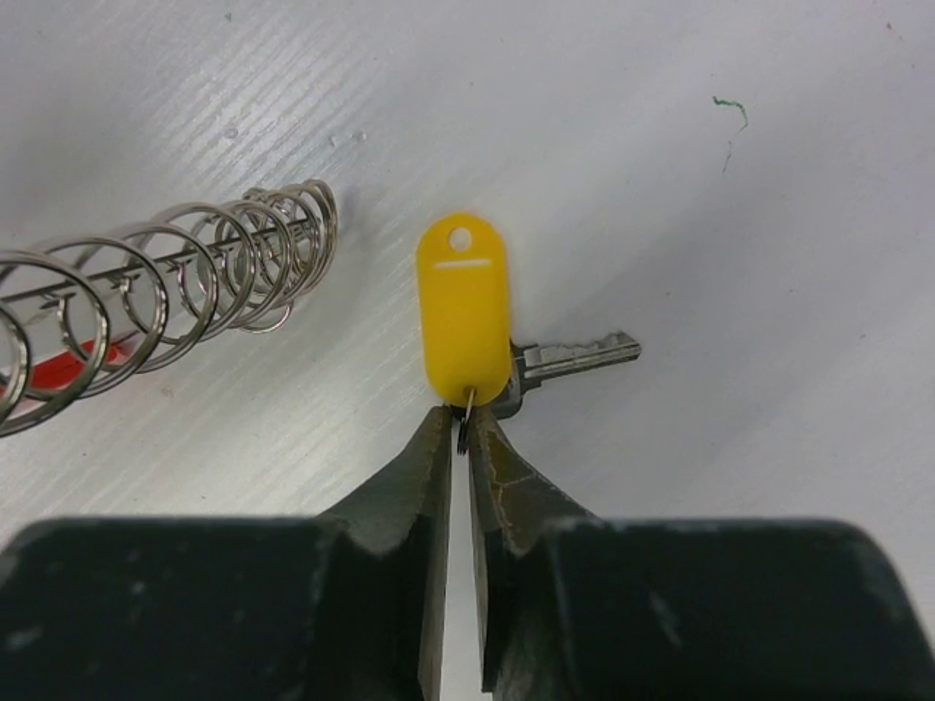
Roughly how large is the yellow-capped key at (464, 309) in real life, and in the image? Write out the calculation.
Physical span ~ 4.4 cm
Endpoints: (456, 213), (471, 388)
Apparent span = sqrt((471 - 456)**2 + (388 - 213)**2) = 176 px
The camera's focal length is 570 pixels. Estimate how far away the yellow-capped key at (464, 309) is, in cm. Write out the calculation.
Depth = focal length * physical span / apparent span = 570 * 4.4 / 176 = 14.2 cm
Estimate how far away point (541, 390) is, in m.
0.15
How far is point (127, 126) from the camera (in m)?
0.13
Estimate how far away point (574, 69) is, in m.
0.13
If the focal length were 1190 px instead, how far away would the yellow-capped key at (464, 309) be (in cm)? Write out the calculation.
Depth = focal length * physical span / apparent span = 1190 * 4.4 / 176 = 29.8 cm
